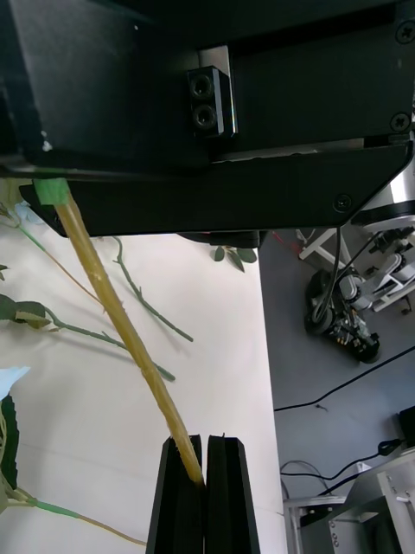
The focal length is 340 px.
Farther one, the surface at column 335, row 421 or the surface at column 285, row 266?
the surface at column 285, row 266

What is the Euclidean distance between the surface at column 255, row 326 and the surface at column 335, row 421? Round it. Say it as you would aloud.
one hundred fifty-five centimetres

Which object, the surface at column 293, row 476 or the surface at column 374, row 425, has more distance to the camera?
the surface at column 374, row 425

